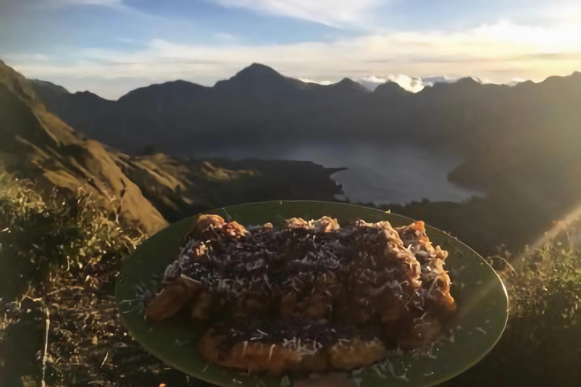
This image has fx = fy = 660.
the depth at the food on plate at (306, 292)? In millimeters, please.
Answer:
384
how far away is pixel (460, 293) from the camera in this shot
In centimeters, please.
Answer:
40.4
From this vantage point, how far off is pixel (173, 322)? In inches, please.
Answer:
14.8
